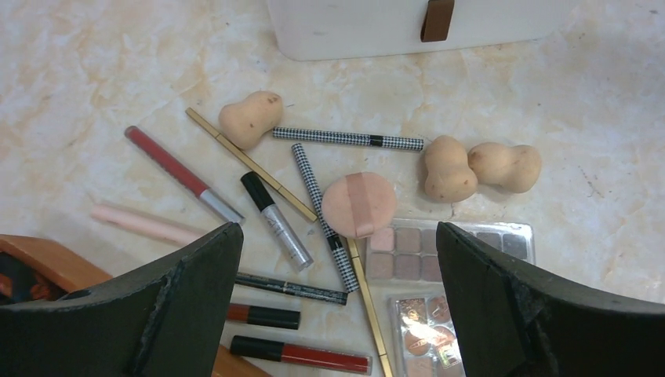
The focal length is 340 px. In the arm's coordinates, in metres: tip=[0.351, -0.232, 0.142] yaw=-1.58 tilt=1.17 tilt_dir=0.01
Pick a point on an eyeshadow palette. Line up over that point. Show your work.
Eyeshadow palette: pixel (400, 255)
Going straight down, the gripper lands at: (344, 259)
Error right in the image ≈ 0.044 m
Error up in the image ≈ 0.003 m
Image right, in the arm's axes = (cos(yaw), sin(yaw)) = (cos(-1.58), sin(-1.58)) = (-0.009, -1.000)
Image up, in the arm's axes = (-sin(yaw), cos(yaw)) = (1.000, -0.009)
Move = error right × image right + error up × image up = 0.044 × (-0.009, -1.000) + 0.003 × (1.000, -0.009) = (0.003, -0.044) m
New position = tip + move = (0.351, -0.232) + (0.003, -0.044) = (0.354, -0.276) m
Length of the move = √(0.003² + (-0.044)²) = 0.044 m
Lined up before the move (within 0.02 m)? 0.044 ≥ 0.02, so no
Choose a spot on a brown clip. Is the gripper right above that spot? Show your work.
Brown clip: pixel (435, 29)
Going straight down, the gripper lands at: (344, 259)
Error right in the image ≈ 0.075 m
Error up in the image ≈ 0.182 m
Image right, in the arm's axes = (cos(yaw), sin(yaw)) = (cos(-1.58), sin(-1.58)) = (-0.009, -1.000)
Image up, in the arm's axes = (-sin(yaw), cos(yaw)) = (1.000, -0.009)
Move = error right × image right + error up × image up = 0.075 × (-0.009, -1.000) + 0.182 × (1.000, -0.009) = (0.181, -0.077) m
New position = tip + move = (0.351, -0.232) + (0.181, -0.077) = (0.532, -0.309) m
Length of the move = √(0.181² + (-0.077)²) = 0.197 m
Lined up (within 0.02 m)? 0.197 ≥ 0.02, so no
